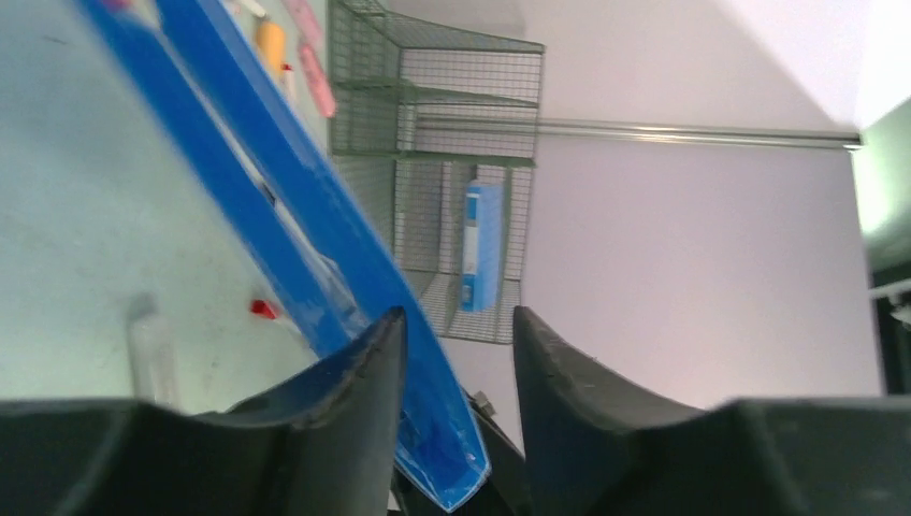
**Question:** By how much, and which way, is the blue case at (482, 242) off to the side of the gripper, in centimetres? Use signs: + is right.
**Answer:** 3.4

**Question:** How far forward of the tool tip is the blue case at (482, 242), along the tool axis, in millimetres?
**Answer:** 305

